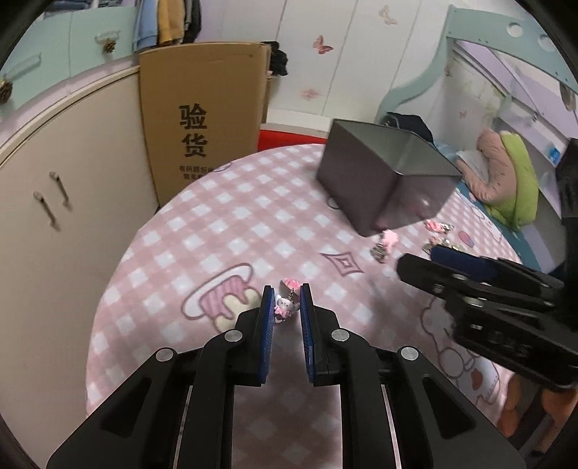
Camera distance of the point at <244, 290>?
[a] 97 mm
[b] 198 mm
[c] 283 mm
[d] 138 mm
d
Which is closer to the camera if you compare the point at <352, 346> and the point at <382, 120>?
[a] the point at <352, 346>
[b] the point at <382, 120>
a
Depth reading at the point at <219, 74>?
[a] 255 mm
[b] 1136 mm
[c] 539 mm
c
